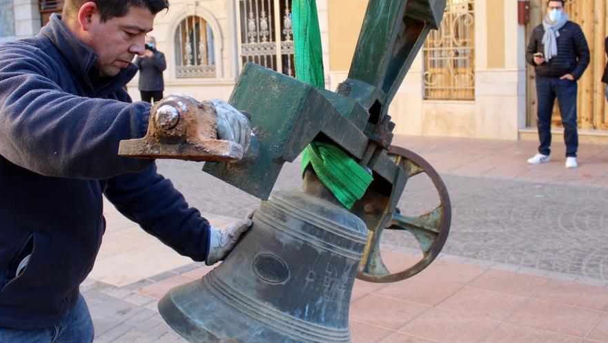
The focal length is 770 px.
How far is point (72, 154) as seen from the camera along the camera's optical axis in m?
1.39

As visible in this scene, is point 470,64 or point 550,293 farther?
point 470,64

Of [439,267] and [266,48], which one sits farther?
[266,48]

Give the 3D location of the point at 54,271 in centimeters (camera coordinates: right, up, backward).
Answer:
(-69, -27, -208)

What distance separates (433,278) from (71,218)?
3.52m

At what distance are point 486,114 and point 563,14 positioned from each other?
254 centimetres

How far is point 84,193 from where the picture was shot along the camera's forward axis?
2081mm

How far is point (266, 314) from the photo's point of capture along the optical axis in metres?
1.80

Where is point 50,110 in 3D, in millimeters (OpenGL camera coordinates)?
(-478, 115, -1421)

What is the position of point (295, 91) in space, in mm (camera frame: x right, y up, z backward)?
(-17, 166, -1591)

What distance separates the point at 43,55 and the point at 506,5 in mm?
10044

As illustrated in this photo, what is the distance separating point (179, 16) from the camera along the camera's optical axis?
15.4 m

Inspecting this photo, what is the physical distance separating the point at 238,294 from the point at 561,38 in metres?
8.11

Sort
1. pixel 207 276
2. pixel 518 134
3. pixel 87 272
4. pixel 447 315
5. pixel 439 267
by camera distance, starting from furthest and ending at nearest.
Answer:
pixel 518 134 → pixel 439 267 → pixel 447 315 → pixel 87 272 → pixel 207 276

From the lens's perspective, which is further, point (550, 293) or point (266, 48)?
point (266, 48)

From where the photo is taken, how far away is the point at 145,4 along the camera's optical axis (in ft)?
6.10

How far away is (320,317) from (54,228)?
759 mm

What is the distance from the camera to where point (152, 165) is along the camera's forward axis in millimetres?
2339

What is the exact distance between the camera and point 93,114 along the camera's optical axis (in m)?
1.40

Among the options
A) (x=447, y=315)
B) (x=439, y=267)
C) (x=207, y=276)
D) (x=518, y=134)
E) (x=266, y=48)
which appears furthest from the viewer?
(x=266, y=48)

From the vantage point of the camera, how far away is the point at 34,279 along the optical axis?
2049 mm

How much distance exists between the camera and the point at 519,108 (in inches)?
439

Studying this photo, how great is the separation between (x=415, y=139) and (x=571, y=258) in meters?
6.40
